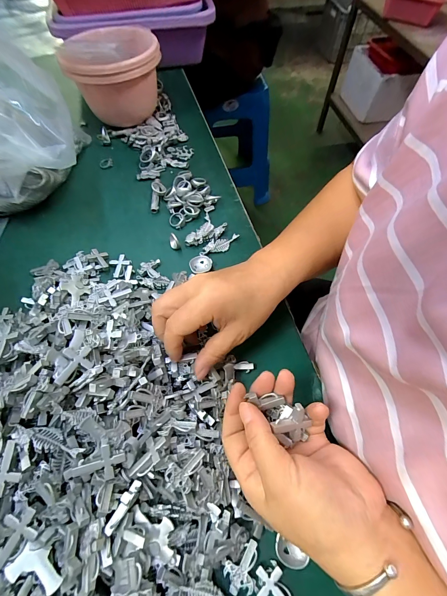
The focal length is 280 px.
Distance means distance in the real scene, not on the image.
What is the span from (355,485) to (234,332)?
13.3cm

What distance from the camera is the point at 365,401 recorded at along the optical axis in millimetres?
208

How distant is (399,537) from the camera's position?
162mm

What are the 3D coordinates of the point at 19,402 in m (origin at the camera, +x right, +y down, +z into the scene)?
(-0.155, 0.079, 0.214)

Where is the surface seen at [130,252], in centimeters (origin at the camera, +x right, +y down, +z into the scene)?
(-12.1, -6.0, 36.8)

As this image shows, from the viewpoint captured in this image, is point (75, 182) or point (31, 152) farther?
point (75, 182)

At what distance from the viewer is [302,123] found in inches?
61.65

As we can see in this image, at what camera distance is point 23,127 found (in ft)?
1.026

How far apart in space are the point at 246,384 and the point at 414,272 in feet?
0.583

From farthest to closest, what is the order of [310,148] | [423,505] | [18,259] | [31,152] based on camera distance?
[310,148] → [18,259] → [31,152] → [423,505]

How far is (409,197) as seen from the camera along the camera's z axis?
0.195 metres

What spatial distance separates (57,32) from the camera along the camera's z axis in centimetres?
49.1

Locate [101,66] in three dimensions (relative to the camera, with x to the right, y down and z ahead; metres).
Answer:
(-0.168, -0.319, 0.388)

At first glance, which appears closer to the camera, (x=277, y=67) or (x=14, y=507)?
(x=14, y=507)

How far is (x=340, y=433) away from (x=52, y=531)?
0.218m

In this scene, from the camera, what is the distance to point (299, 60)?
1.700m

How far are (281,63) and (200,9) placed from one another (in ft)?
4.977

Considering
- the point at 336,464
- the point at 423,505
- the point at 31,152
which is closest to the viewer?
the point at 423,505

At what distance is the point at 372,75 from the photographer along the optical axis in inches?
45.71

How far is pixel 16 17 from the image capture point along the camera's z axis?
0.712 m

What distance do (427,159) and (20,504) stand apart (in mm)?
362

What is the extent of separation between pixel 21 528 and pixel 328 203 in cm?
37.2

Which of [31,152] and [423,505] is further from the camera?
[31,152]
